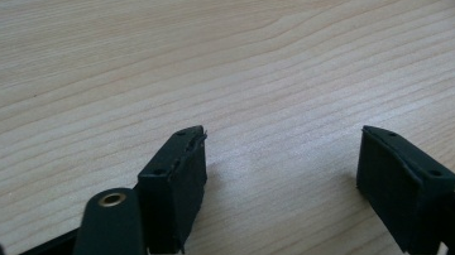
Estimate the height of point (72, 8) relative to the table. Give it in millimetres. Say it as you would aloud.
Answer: Zero millimetres
